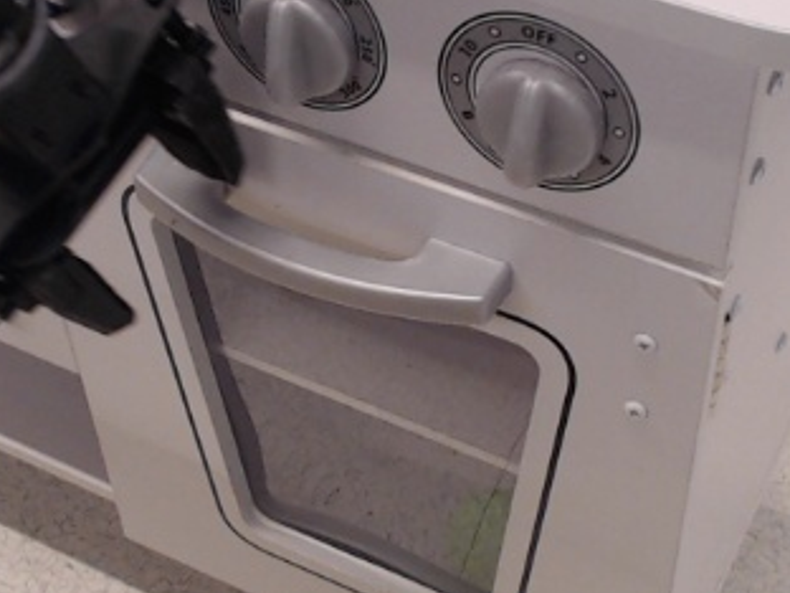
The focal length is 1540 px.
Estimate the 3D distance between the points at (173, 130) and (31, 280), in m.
0.07
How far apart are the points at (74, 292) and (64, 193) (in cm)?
2.8
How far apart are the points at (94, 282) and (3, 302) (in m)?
0.03
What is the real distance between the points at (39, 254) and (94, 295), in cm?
2.5
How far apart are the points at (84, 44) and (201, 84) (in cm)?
3.5
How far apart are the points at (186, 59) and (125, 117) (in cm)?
2.4
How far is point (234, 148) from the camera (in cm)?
47.1
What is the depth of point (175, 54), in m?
0.44
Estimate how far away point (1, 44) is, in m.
0.38
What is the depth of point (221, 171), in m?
0.48
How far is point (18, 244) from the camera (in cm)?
42.6
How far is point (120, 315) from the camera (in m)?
0.46
